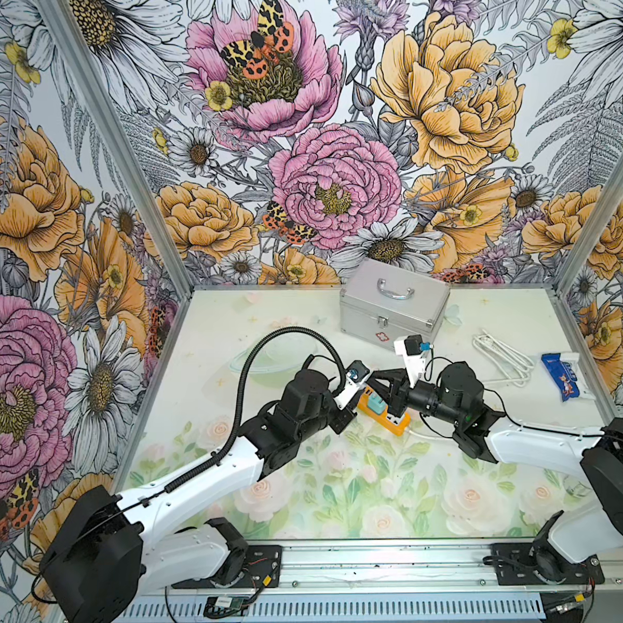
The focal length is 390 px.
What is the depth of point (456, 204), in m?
1.05
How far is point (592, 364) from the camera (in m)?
1.12
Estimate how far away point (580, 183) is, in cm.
101.1
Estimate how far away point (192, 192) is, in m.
1.03
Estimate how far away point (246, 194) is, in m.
1.03
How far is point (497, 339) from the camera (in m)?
1.08
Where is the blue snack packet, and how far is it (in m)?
(564, 374), 0.996 m
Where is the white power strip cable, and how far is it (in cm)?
(515, 367), 103.1 cm
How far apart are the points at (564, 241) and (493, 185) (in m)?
0.31
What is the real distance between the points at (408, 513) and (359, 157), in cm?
81.5
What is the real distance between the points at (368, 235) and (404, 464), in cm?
62.5
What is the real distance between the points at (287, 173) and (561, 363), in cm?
85.2
